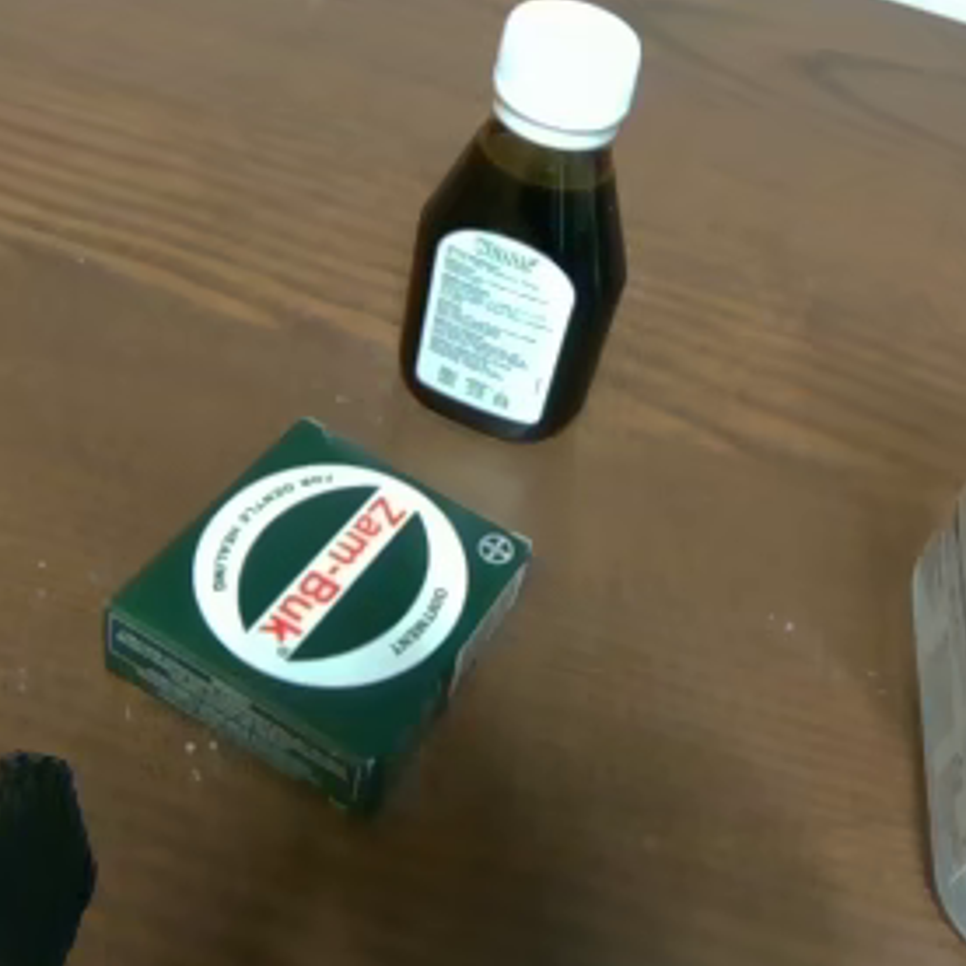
What's the straight distance from the white cap near (568, 57) over to the dark green Bayer box near (302, 624)? Answer in a sentence. Answer: Going straight from the white cap near (568, 57) to the dark green Bayer box near (302, 624) covers 130 mm.
Grasp planning: width of the dark green Bayer box? Answer in a sentence. Answer: Side to side, the width of the dark green Bayer box is about 64 mm.
Looking at the white cap, how wide is it? Answer in a sentence. Answer: The physical width of the white cap comes out to 29 mm.
From where this photo was taken, how far away is the dark green Bayer box? Answer in a sentence. Answer: From where the picture was taken, the dark green Bayer box is about 229 mm away.
